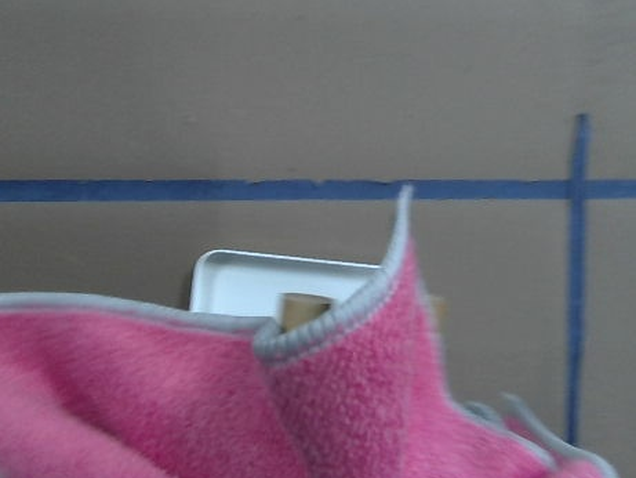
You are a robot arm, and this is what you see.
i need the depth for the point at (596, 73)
32.5 centimeters or so.
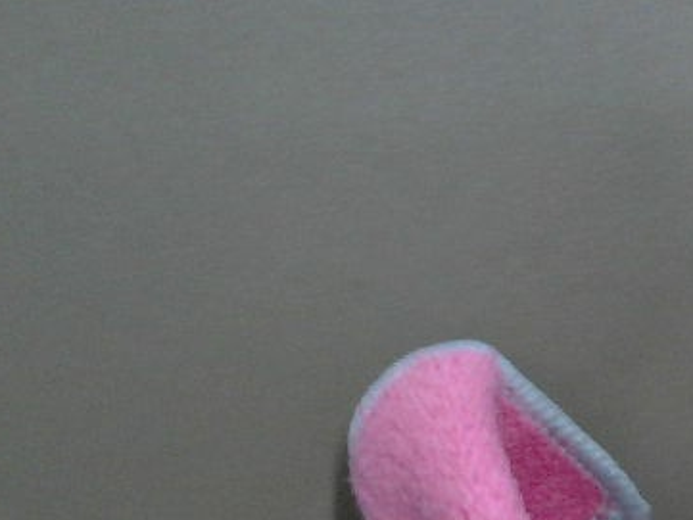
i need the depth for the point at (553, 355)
18.2 centimeters or so.
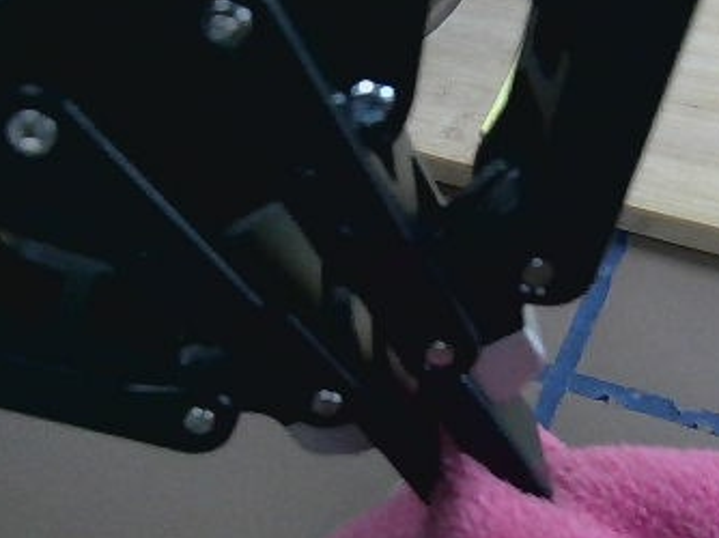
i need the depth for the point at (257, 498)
39.3 centimeters or so.
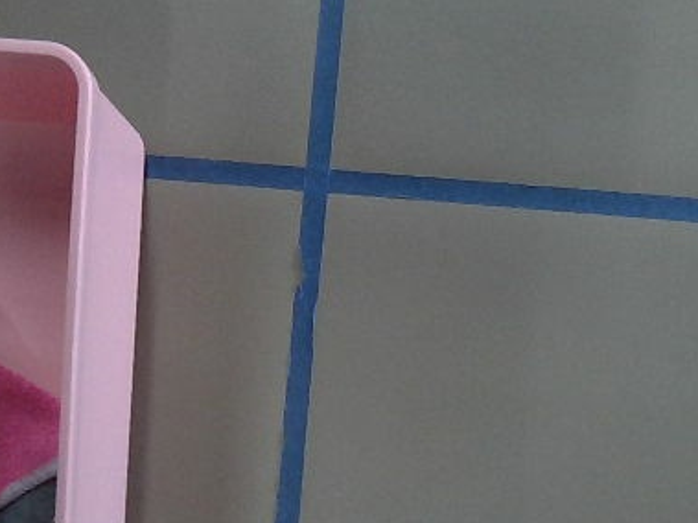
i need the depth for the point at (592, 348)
36.2 centimeters or so.
